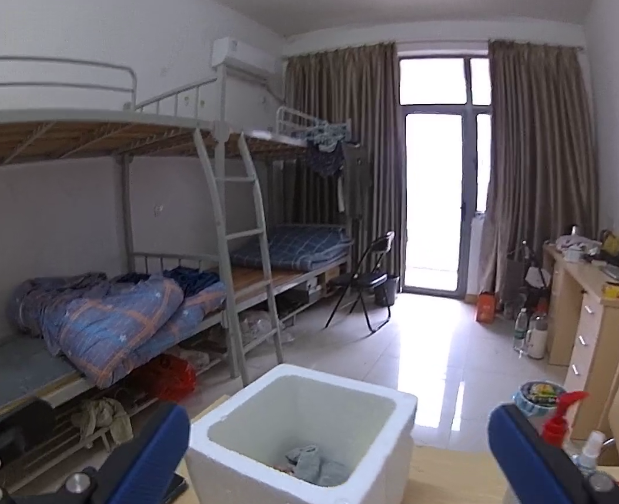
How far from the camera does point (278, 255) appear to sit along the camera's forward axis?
326.6 centimetres

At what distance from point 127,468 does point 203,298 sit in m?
1.85

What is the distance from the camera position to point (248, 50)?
10.674 ft

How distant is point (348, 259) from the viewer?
374.8cm

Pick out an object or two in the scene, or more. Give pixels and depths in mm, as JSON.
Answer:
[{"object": "grey cloth", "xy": [317, 463], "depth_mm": 366}]

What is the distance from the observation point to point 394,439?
0.27 m

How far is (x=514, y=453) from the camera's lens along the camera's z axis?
76mm

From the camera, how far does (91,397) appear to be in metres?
1.49

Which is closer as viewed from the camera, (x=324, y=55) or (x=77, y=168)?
(x=77, y=168)

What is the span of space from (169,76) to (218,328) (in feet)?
6.92

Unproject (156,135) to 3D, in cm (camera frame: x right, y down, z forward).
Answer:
(-89.2, -69.5, 189.4)

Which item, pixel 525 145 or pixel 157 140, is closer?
pixel 157 140

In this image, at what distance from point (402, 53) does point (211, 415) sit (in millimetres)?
4027

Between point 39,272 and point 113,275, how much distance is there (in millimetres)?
606

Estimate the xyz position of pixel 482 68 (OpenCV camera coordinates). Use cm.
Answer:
(174.2, -199.9, 312.5)

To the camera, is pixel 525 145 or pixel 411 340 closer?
pixel 411 340

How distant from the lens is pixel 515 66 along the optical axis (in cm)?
280.2

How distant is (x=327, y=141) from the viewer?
2.92 m
